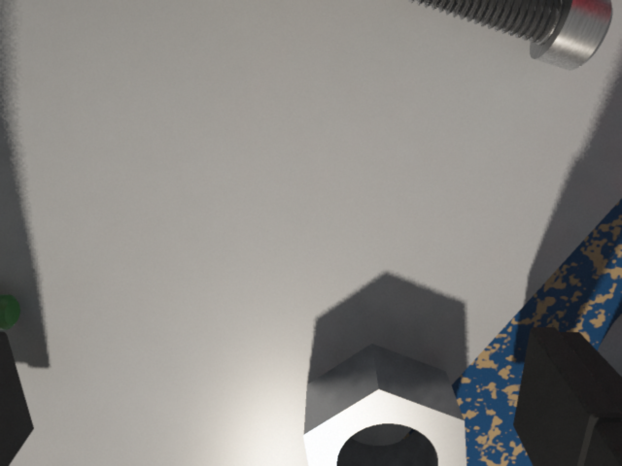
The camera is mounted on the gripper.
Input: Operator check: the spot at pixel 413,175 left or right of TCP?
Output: Right
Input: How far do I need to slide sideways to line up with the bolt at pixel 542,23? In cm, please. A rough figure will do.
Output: 5 centimetres right
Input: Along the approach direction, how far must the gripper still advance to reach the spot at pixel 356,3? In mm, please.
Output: 13 millimetres
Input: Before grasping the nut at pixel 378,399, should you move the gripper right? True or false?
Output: True
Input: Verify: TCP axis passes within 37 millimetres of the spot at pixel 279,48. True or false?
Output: False
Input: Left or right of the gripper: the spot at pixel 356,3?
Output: Right
